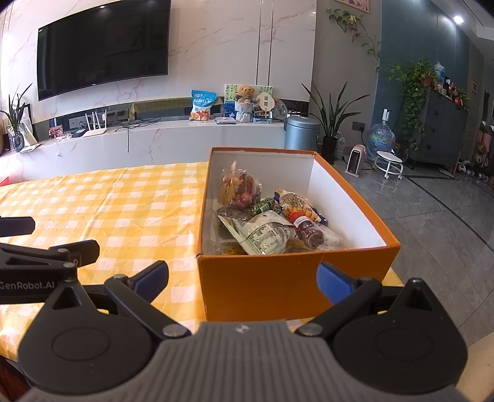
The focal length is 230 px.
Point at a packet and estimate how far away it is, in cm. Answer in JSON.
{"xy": [266, 233], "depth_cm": 29.5}
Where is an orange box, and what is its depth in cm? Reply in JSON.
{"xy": [242, 288], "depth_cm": 20.8}
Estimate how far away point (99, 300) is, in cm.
7.8
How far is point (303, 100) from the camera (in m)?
1.777
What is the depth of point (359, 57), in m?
1.611
